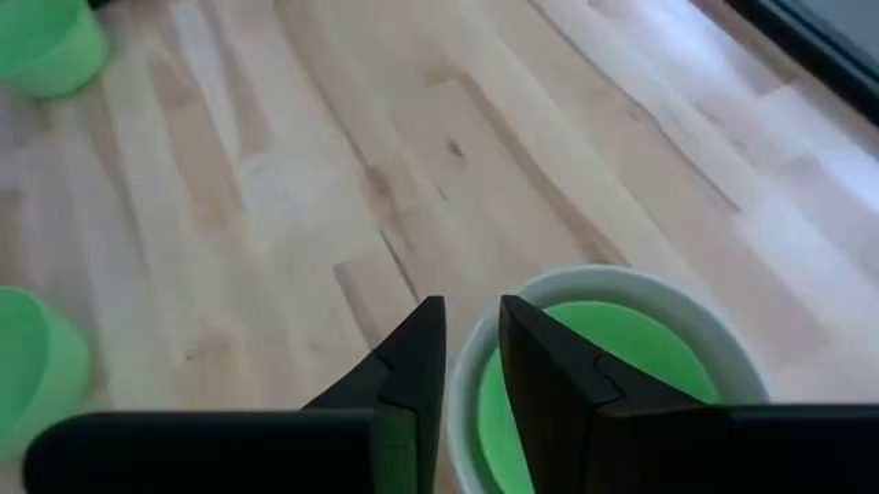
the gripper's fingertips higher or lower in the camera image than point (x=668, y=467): higher
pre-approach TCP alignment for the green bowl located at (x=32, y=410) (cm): 26.0 left, 13.5 down
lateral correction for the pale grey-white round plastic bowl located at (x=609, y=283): right
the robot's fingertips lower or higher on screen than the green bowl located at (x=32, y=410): higher
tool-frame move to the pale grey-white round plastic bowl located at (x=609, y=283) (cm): 8.1 right, 4.7 down, 12.0 forward
